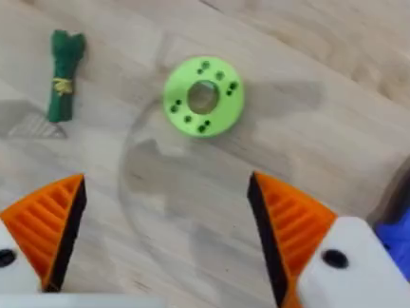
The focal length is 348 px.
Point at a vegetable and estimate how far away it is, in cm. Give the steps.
Location: (65, 73)
Edge pixels: (63, 121), (69, 33)
Size in pixels = √((69 - 63)² + (121 - 33)²) = 88 px
Physical size ≈ 9.6 cm
Depth = focal length × physical size / size in pixels = 348 × 9.6 / 88 = 38.0 cm
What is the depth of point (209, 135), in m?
0.390
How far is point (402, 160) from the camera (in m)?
0.403
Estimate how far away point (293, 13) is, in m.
0.382
